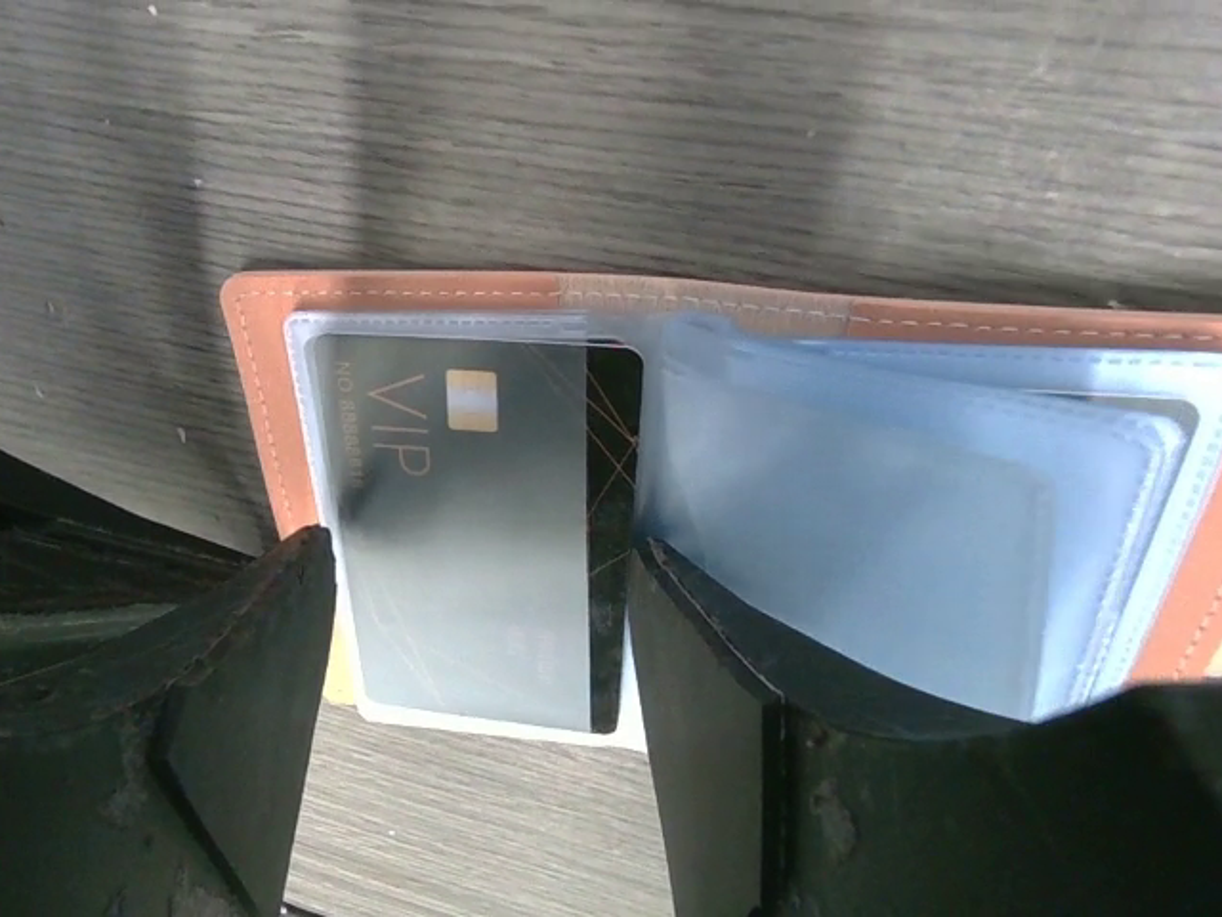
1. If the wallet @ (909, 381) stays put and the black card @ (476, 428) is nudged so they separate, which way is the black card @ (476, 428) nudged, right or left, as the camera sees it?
left
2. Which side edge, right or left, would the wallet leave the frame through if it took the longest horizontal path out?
left
